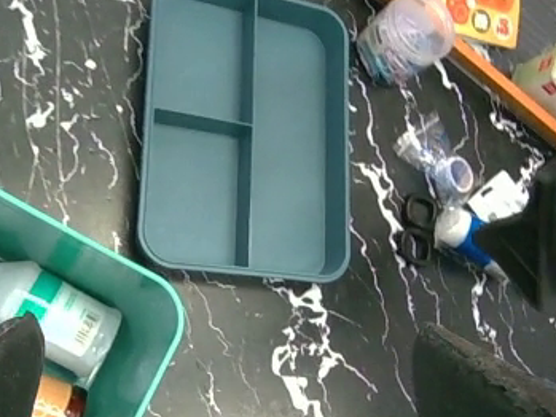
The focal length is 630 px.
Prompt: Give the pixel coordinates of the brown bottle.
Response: <56, 411>

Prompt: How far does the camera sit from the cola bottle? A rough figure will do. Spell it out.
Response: Not in frame.

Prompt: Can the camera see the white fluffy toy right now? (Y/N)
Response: N.

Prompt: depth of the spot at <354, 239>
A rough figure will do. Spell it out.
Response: Nineteen inches.

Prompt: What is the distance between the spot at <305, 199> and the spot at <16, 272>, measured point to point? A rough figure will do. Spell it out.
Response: Nine inches.

